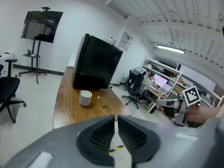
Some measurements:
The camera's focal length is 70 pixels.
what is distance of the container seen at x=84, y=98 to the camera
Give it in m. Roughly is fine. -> 0.41
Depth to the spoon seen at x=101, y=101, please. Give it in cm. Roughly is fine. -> 58
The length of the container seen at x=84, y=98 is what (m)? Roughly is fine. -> 0.12
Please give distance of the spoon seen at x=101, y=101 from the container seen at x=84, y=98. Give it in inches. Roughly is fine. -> 8
